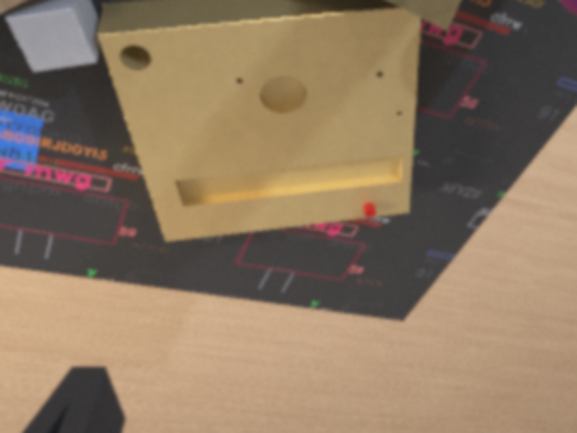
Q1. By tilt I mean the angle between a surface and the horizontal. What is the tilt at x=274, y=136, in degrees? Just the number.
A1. 0

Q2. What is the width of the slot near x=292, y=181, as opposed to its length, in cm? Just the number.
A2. 3.1

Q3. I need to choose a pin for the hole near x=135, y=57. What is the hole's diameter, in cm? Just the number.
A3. 2.1

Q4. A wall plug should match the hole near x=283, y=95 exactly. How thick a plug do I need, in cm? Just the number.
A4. 3.4

